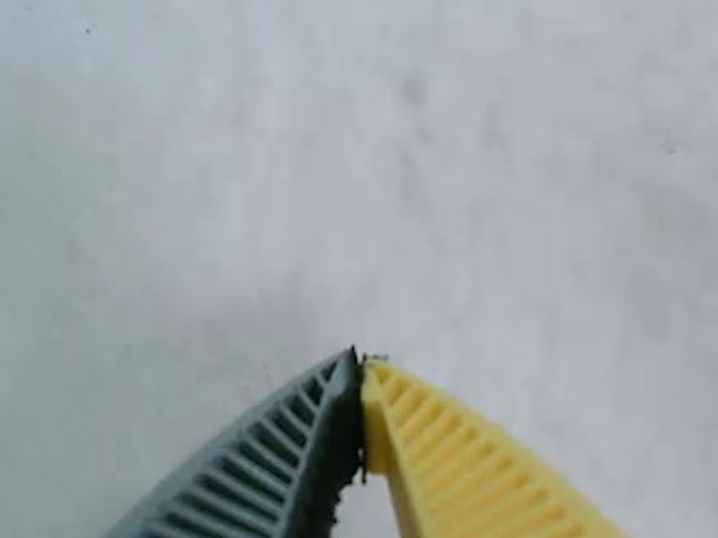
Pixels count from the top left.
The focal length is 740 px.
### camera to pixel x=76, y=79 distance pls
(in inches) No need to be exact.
8 in.

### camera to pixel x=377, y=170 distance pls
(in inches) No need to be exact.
7 in.

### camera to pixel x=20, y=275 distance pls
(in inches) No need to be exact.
7 in.

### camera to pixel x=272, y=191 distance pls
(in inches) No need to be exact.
7 in.

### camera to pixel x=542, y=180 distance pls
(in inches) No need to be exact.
7 in.

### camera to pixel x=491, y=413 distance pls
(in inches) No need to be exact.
6 in.

